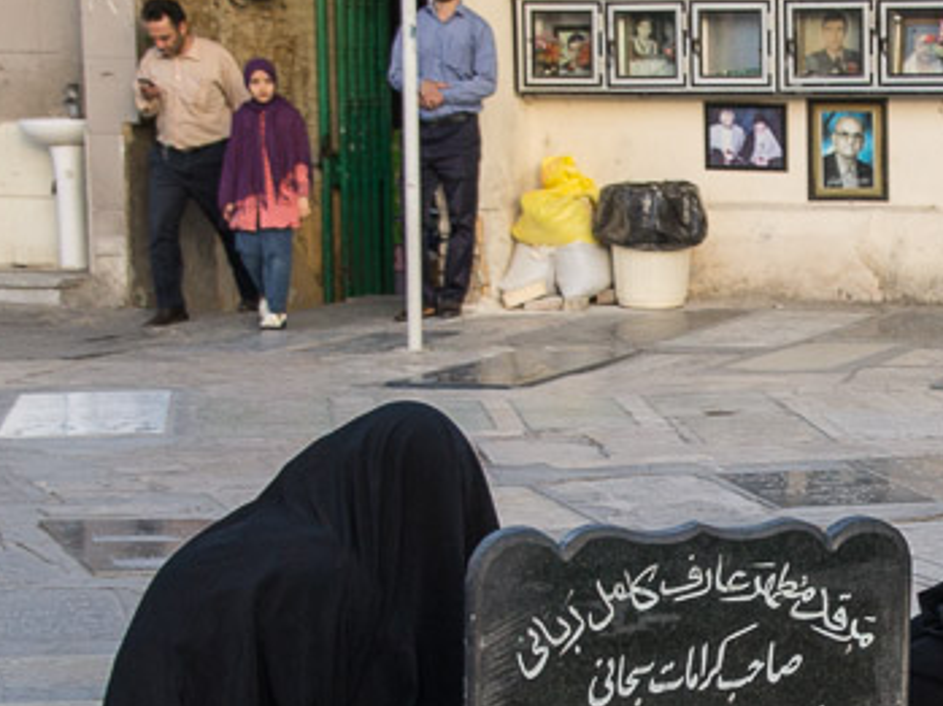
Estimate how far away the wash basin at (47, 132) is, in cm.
1471.1
